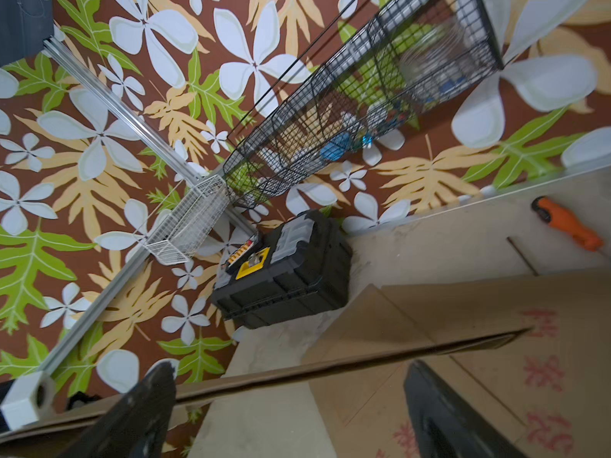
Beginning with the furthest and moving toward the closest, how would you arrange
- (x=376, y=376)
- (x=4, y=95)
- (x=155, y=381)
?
1. (x=4, y=95)
2. (x=376, y=376)
3. (x=155, y=381)

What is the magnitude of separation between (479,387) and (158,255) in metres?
0.763

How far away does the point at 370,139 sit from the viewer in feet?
1.439

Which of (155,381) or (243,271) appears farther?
(243,271)

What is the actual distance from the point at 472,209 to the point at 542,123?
17.3 centimetres

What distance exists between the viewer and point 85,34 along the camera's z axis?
628 millimetres

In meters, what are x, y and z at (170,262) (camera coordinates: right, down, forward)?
(-0.406, 0.093, 0.747)

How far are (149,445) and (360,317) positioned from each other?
1.772ft

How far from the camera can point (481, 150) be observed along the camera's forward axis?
1.787 feet

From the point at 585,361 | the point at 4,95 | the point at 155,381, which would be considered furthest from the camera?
the point at 4,95

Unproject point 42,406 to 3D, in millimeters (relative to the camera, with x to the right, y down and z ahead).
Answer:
(-245, 154, 223)

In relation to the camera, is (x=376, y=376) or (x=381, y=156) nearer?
(x=376, y=376)

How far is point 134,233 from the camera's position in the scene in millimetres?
734

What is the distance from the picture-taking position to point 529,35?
0.405m

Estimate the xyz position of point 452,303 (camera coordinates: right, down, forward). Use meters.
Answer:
(0.254, 0.121, 0.470)

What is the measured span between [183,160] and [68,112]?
319mm

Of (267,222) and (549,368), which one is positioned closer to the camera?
(549,368)

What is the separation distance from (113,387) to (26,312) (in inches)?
10.28

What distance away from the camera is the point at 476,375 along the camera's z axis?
0.382 metres

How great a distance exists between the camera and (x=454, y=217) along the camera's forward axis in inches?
23.28

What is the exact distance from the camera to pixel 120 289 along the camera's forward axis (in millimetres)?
678

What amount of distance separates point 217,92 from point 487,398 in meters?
0.749

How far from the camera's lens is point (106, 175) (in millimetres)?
714
